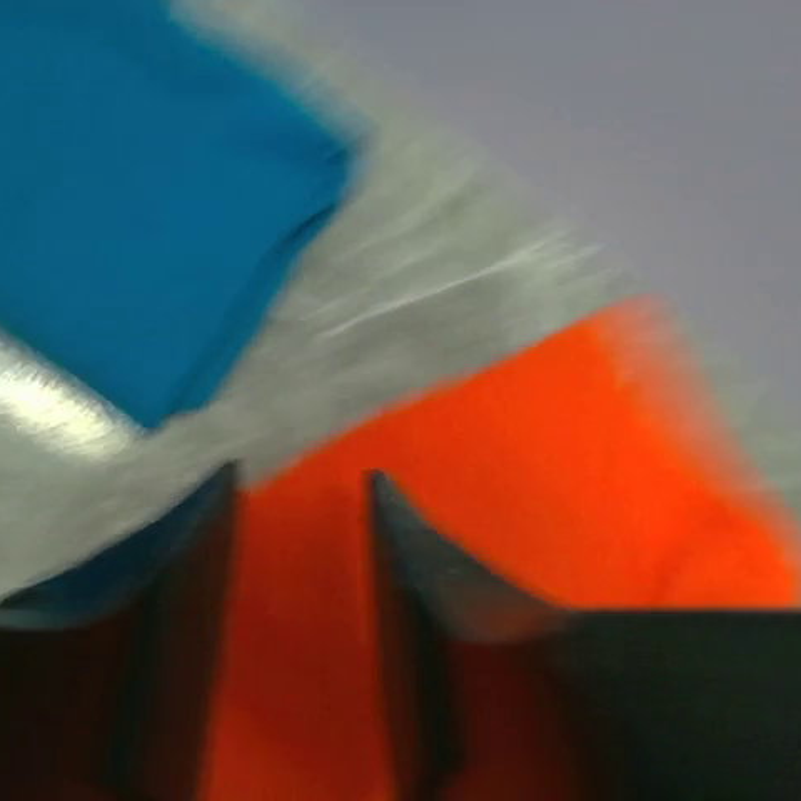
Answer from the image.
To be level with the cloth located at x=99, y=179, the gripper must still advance 21 cm.
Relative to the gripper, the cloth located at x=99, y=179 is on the left.
